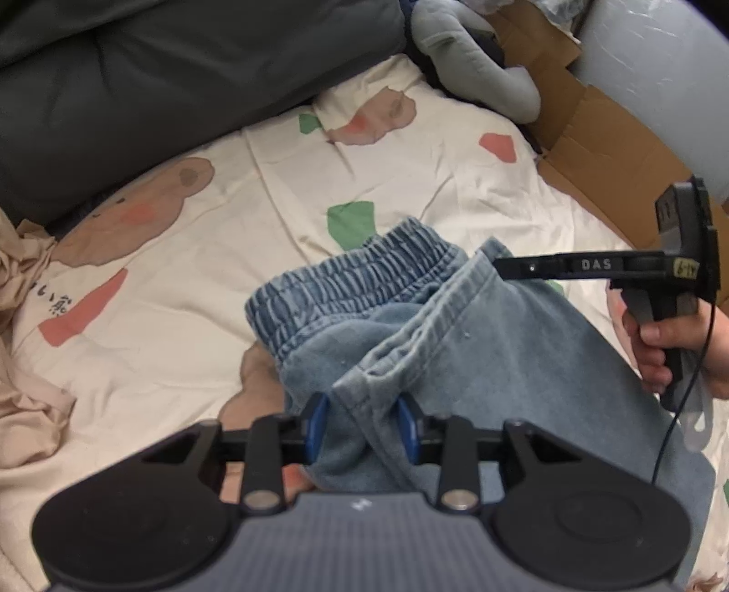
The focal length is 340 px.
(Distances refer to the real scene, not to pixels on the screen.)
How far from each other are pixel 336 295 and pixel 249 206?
17.4 centimetres

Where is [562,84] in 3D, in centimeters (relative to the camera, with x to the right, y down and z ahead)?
(40.4, -47.7, 46.4)

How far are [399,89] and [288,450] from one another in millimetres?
504

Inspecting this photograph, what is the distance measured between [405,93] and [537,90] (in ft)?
1.129

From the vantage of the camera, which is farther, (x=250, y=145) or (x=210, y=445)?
(x=250, y=145)

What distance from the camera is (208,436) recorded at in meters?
0.081

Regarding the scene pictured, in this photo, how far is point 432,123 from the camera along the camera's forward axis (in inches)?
15.88

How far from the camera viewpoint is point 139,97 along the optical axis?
236 millimetres

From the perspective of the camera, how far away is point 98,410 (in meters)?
0.176

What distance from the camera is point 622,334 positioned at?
13.28 inches

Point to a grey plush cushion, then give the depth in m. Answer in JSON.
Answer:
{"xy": [474, 73], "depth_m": 0.385}

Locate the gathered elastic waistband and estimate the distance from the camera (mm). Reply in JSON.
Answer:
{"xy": [351, 278], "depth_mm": 204}

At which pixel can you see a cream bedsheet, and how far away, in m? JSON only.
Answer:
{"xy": [255, 255], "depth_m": 0.275}

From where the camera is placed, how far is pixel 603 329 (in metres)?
0.333

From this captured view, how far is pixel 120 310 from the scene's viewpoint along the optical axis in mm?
229

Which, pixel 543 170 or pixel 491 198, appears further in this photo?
pixel 543 170

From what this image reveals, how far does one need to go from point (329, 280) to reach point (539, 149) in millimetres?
591

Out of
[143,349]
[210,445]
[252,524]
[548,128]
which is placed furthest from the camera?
[548,128]

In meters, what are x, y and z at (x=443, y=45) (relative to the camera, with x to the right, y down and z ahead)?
(0.120, -0.409, 0.365)

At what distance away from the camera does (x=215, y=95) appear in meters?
0.301
